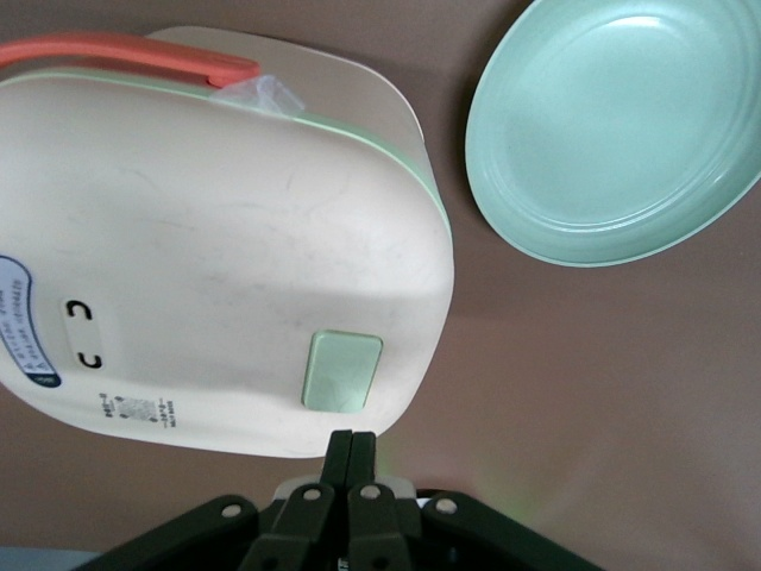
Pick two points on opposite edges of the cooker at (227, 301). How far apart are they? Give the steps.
Actual span ≈ 21.1 cm
Opposite edges: (227, 31), (227, 451)
Apparent span = 451 - 31 = 420 px
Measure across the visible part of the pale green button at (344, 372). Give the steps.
Actual span ≈ 2.6 cm
Opposite edges: (306, 366), (373, 378)
Apparent span = √((373 - 306)² + (378 - 366)²) = 68 px
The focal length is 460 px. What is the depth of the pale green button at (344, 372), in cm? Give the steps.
Distance = focal length · actual span / apparent span = 460 · 2.6 / 68 = 17.6 cm
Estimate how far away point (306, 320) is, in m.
0.160
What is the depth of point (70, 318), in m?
0.159
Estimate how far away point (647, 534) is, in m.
0.648
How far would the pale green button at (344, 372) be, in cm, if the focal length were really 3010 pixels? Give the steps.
Distance = focal length · actual span / apparent span = 3010 · 2.6 / 68 = 115.1 cm
